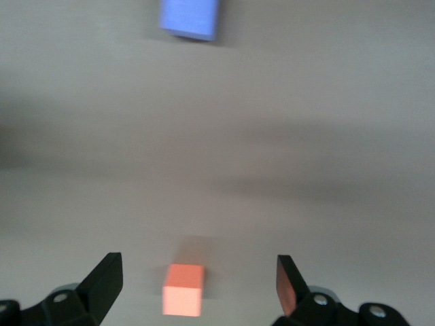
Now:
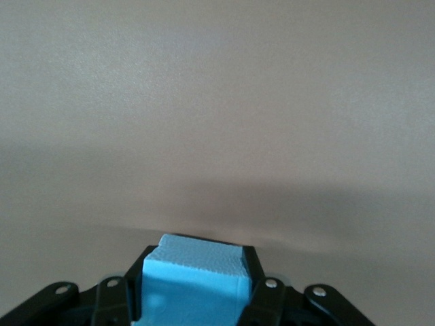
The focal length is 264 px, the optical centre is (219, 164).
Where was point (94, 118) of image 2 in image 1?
[129, 121]
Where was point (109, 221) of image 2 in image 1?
[140, 165]
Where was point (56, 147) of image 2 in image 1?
[113, 134]
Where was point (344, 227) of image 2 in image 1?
[242, 161]
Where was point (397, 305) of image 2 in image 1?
[268, 193]
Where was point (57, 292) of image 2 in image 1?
on the gripper
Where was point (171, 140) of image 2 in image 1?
[164, 128]
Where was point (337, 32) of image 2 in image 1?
[232, 77]
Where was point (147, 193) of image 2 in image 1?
[156, 152]
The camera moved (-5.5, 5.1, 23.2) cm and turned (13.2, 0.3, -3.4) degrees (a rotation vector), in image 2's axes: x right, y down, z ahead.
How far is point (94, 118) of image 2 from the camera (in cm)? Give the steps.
Same point in image 1: (129, 121)
Lens distortion: small
Corrected for the turn = (129, 121) rotated by (-13.2, -0.3, 3.4) degrees = (130, 177)
Disparity in y = 177 - 118 = 59 px
Pixels from centre = 177 - 164 = 13 px
Depth = (focal length * move down - pixels from centre * move ahead) / disparity = (264 * 5.1 - 13 * 23.2) / 59 = (1346.4 - 301.6) / 59 = 1044.8 / 59 = 17.7 cm
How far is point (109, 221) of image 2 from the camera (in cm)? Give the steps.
Same point in image 1: (140, 165)
Lens distortion: small
Corrected for the turn = (140, 165) rotated by (-13.2, -0.3, 3.4) degrees = (135, 222)
Disparity in x = 135 - 109 = 26 px
Pixels from centre = 135 - 219 = -84 px
Depth = (focal length * move right - pixels from centre * move ahead) / disparity = (264 * (-5.5) - (-84) * 23.2) / 26 = (-1452 - (-1948.8)) / 26 = 496.8 / 26 = 19.1 cm
